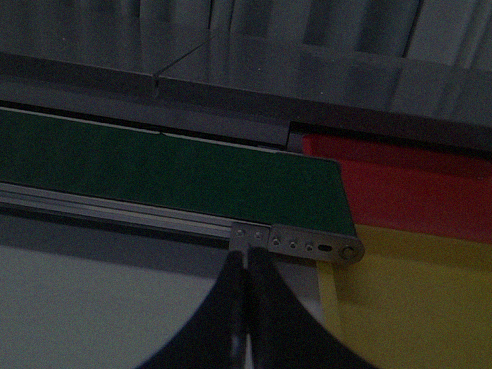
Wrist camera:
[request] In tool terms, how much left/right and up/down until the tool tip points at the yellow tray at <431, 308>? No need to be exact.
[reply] 17 centimetres to the right / 17 centimetres down.
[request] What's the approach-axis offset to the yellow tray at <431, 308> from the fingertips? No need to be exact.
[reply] ~19 centimetres.
